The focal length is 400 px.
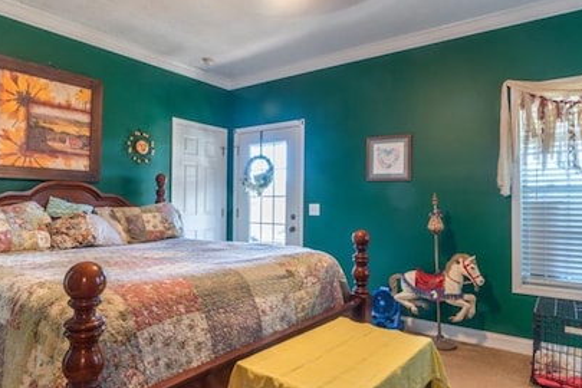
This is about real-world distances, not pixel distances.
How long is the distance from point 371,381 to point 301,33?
124 inches

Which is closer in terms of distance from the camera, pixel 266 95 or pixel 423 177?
pixel 423 177

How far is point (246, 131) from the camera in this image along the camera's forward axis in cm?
499

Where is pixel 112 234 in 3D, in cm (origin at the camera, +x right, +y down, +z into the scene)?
(-143, 33, 314)

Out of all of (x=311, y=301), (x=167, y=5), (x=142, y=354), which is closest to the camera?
(x=142, y=354)

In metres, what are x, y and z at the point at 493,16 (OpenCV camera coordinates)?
(1.68, -1.48, 3.45)

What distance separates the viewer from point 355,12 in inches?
131

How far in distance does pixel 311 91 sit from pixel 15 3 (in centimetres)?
284

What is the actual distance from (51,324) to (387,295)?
9.47ft

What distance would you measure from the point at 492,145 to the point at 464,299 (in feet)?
4.27

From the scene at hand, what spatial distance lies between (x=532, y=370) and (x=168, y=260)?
97.6 inches

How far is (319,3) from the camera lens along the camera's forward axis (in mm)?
3109

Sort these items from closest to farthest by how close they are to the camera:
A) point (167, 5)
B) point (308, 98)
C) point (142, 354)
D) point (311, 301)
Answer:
point (142, 354)
point (311, 301)
point (167, 5)
point (308, 98)

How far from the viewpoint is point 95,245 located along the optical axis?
9.70 feet

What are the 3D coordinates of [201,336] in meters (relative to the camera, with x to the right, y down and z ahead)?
(-0.38, 0.60, 1.69)

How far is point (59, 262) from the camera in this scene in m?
2.16

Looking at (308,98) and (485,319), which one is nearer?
(485,319)

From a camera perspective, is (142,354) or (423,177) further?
(423,177)

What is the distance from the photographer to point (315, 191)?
4470mm

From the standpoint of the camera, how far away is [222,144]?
198 inches

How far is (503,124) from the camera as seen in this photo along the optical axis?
3416 millimetres

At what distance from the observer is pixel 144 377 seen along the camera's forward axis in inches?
57.4

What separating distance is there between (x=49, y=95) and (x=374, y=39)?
3009mm
